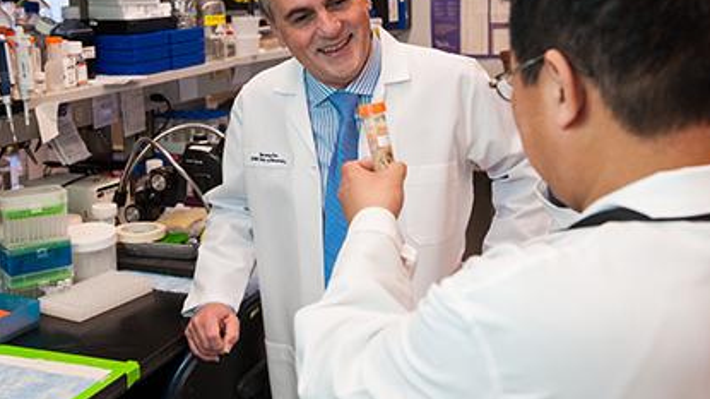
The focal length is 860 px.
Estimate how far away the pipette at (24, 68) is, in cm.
186.4
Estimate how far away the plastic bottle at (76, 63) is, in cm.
205.7
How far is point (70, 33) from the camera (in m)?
2.164
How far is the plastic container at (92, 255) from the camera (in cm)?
199.1
